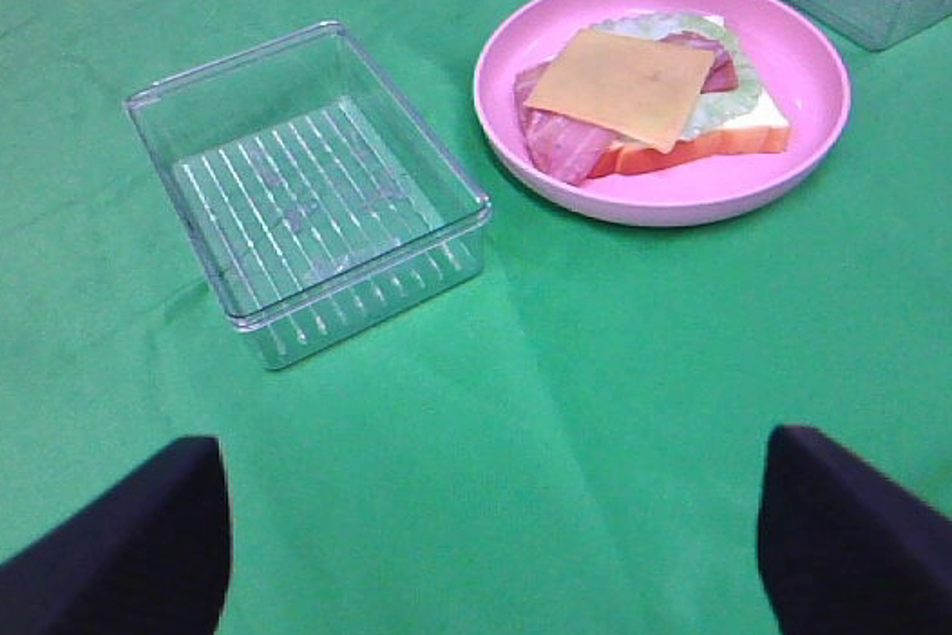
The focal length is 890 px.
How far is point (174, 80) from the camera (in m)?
0.51
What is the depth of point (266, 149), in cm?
53.6
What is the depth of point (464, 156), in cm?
52.2
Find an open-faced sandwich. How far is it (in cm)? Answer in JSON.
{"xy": [652, 91], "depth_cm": 50.3}
